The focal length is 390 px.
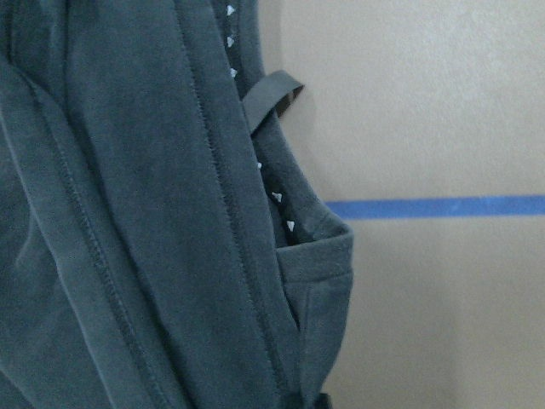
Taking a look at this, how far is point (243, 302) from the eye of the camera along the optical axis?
0.592 ft

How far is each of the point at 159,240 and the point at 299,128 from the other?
93 millimetres

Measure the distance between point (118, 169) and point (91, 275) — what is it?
0.052 m

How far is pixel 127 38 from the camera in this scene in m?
0.200

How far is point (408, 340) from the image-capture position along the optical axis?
7.52 inches

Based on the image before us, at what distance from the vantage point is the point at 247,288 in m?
0.181

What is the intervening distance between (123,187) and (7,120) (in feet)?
0.219

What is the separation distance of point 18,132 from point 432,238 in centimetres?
21.0

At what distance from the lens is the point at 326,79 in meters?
0.215

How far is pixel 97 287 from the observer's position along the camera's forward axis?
0.182 m

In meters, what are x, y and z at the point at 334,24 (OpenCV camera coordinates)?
(0.034, -0.100, 0.221)

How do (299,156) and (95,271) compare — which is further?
(299,156)

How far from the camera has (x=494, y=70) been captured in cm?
20.0

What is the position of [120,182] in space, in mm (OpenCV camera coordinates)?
(-75, -10, 193)

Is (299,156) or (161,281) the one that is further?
(299,156)

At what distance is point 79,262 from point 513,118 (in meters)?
0.222

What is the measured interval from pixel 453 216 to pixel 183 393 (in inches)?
6.10

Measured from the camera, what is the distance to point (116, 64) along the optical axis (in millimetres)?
199

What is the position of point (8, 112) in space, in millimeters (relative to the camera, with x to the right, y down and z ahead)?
(-132, -45, 195)

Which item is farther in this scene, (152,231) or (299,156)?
(299,156)

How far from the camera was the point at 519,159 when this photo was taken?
192 mm
